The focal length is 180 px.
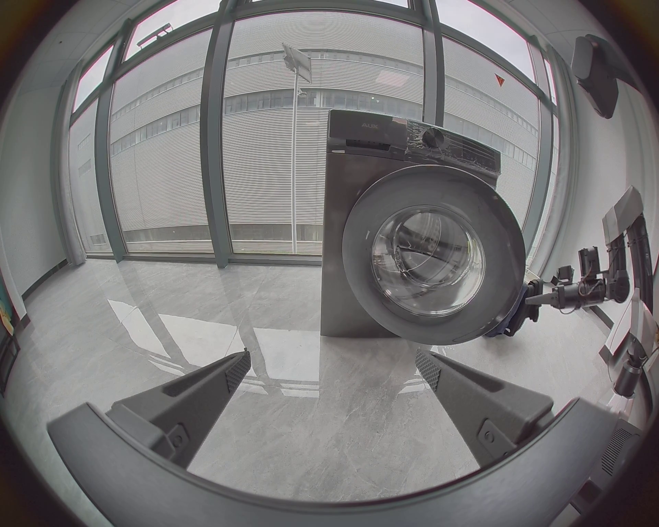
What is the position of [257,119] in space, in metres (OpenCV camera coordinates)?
(-0.469, -0.944, 0.934)

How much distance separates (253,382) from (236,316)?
1.280 ft

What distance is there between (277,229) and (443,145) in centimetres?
115.3

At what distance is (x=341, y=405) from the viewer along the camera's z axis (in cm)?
49.6

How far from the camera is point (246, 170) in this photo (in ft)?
3.580

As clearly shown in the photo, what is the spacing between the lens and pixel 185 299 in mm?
904

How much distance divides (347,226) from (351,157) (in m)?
0.190

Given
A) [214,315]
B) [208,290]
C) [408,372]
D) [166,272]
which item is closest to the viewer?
[408,372]

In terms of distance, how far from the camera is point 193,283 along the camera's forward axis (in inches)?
41.52

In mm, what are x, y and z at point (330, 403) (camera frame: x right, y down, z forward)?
(5, 470, 501)

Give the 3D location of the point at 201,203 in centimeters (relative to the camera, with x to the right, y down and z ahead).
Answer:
(-97.1, -45.3, 115.6)

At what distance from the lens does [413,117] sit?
0.920m

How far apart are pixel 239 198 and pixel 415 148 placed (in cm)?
119.3

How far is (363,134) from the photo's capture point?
0.396 metres

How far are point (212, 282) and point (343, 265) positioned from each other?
993 millimetres

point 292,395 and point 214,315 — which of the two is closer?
point 292,395

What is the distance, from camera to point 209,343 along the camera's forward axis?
26.14 inches

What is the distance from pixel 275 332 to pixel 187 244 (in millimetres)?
1224

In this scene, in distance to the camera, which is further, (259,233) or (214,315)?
(259,233)

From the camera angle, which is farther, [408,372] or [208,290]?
[208,290]

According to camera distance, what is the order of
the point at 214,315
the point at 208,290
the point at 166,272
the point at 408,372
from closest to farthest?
the point at 408,372 < the point at 214,315 < the point at 208,290 < the point at 166,272

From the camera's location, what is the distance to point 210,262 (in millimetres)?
1323

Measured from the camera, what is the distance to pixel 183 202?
1142 millimetres
